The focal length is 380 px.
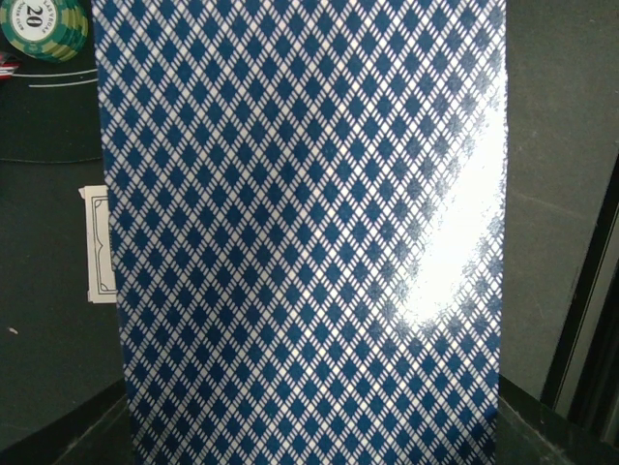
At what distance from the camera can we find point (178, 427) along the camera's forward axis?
0.07 meters

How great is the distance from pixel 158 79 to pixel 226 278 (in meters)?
0.03

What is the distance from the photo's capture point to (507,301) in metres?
0.21

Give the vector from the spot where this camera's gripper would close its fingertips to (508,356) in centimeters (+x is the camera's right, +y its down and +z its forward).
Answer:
(10.9, 3.4, 11.4)

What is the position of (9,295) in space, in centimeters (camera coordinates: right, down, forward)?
(-18.6, 3.7, 23.2)

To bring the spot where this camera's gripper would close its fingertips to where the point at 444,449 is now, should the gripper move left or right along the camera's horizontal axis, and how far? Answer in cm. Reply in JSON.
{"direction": "right", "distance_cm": 2.3}

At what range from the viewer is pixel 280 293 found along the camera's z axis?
0.07 metres

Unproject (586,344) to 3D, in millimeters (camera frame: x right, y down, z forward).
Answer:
(156, 61, 212)

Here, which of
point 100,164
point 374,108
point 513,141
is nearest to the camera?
point 374,108

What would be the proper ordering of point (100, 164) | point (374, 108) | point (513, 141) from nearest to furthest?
point (374, 108), point (513, 141), point (100, 164)

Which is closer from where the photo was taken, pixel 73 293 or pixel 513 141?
pixel 513 141

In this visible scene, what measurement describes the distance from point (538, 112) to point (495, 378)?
0.611 ft

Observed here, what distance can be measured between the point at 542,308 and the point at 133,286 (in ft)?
0.70

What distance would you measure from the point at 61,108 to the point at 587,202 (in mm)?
302

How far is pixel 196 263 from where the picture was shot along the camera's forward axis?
0.212 ft

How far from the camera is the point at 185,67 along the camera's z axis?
0.06 m

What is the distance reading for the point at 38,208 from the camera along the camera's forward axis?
228 millimetres

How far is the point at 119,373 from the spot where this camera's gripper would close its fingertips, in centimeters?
18.4

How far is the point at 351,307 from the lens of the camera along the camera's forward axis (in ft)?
0.21

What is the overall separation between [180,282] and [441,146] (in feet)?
0.16

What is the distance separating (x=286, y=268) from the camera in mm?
65

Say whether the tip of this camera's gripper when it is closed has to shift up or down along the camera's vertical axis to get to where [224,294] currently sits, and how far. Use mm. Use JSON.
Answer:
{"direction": "up", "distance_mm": 23}

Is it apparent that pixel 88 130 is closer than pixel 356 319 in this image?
No

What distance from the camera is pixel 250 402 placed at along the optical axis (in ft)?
0.22

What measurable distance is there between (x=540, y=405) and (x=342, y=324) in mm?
36

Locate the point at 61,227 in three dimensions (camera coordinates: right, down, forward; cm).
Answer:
(-15.0, -0.5, 22.7)

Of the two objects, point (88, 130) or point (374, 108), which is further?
point (88, 130)
